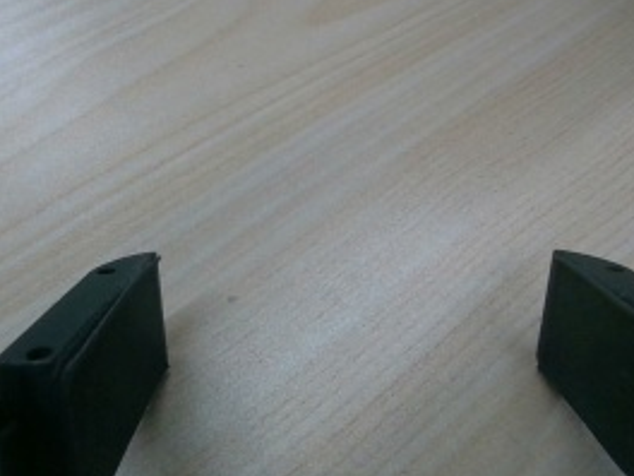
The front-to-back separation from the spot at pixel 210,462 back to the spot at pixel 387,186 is 1.3 inches.
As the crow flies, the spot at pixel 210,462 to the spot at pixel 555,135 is 4.7 inches.
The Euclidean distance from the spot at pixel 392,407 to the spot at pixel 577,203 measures 2.8 inches.
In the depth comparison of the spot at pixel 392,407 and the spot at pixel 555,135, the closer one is the spot at pixel 392,407.
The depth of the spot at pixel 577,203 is 5.2 inches.
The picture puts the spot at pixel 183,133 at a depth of 5.5 inches.
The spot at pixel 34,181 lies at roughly 5.1 inches from the camera.
